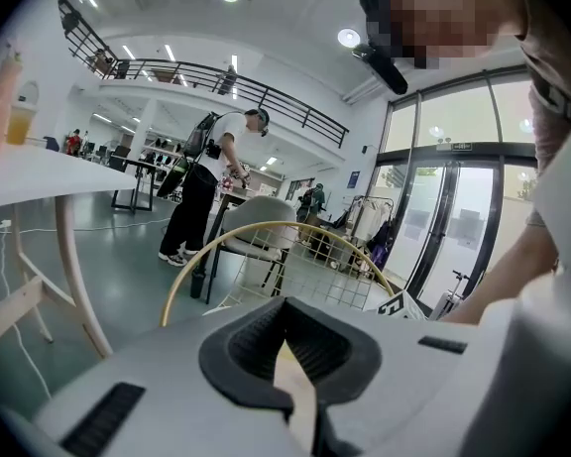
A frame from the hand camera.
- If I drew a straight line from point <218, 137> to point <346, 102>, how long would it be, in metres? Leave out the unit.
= 5.28
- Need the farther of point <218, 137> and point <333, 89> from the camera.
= point <333, 89>
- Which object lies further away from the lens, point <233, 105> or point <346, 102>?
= point <346, 102>
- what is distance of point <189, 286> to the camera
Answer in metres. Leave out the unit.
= 0.95
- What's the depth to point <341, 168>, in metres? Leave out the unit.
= 4.06
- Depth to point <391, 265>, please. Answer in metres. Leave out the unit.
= 2.44
